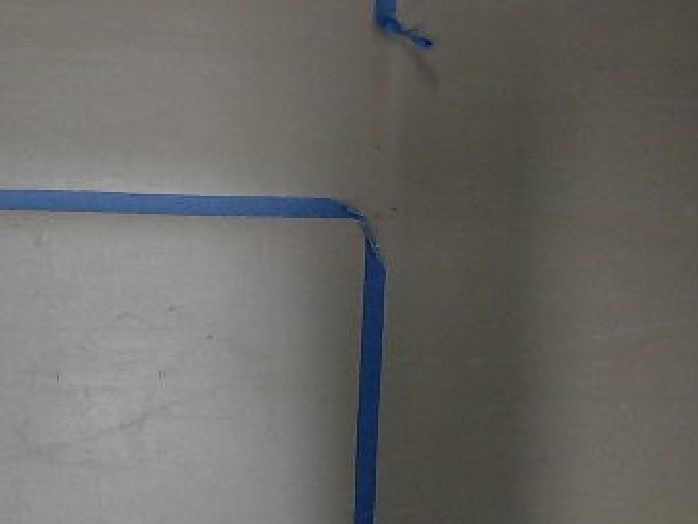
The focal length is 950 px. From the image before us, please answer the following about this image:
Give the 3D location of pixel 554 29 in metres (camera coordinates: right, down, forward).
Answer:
(0.094, -0.107, 0.436)

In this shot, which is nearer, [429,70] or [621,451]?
[429,70]

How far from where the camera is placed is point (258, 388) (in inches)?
18.15

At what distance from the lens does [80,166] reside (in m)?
0.437

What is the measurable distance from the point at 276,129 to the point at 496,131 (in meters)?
0.103

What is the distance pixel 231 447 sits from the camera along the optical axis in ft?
1.529

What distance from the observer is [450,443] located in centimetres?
47.1

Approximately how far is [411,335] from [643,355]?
11.4 centimetres

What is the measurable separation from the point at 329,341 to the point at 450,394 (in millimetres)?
65

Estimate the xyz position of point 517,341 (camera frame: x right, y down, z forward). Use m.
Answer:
(0.081, 0.039, 0.463)

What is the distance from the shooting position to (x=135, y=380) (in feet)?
1.501

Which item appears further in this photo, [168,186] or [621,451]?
[621,451]

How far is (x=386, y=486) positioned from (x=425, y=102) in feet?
0.621

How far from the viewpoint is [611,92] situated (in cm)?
44.3

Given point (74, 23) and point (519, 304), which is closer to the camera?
point (74, 23)

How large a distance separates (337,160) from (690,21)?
17.4 cm

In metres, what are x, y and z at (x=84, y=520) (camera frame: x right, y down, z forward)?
(-0.132, 0.129, 0.470)

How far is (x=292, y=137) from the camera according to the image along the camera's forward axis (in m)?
0.439

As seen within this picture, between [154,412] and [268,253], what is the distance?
0.318 feet

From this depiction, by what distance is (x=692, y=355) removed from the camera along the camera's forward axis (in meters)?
0.468

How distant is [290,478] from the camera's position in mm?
470
